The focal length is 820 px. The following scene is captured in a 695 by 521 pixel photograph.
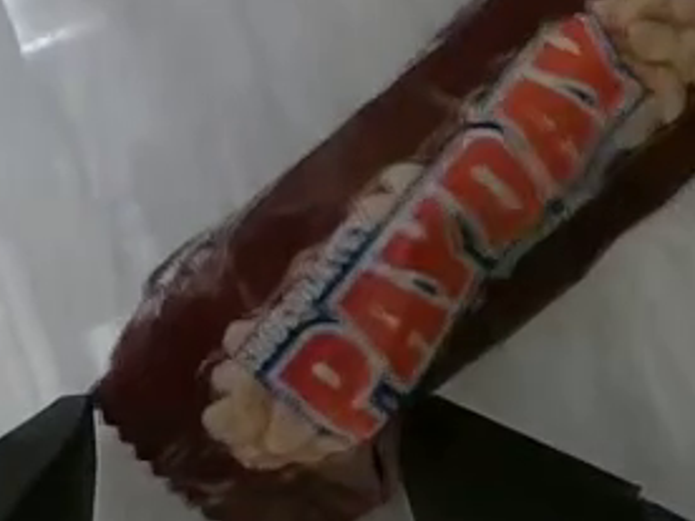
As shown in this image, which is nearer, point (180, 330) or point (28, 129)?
point (180, 330)

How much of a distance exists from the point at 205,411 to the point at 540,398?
0.047 metres

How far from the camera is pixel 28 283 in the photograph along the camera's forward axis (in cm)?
11.4

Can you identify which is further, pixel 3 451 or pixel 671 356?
pixel 671 356

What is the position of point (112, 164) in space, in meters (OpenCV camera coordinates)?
(-0.035, -0.014, 0.118)

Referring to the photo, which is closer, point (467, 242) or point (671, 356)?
point (467, 242)

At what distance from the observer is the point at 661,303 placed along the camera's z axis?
0.388 feet

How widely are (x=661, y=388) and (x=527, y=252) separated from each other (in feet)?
0.102

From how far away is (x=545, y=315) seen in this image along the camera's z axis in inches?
4.62

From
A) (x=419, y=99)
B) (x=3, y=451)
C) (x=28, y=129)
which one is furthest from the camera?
(x=28, y=129)

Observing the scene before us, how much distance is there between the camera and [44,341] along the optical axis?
11.3cm

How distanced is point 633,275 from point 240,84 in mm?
61

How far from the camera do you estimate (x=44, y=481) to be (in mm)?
73

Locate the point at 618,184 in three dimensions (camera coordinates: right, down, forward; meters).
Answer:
(0.031, -0.009, 0.103)

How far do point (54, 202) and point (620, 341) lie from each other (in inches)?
3.21

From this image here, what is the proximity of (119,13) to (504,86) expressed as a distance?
61 mm

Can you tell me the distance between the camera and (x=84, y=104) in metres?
0.120

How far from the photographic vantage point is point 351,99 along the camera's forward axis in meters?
0.122

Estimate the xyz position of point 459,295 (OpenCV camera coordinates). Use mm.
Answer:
(12, 4, 96)

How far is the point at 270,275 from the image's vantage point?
94mm

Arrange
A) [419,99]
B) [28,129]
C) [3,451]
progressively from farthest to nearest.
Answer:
[28,129]
[419,99]
[3,451]

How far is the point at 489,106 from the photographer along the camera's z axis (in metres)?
0.097
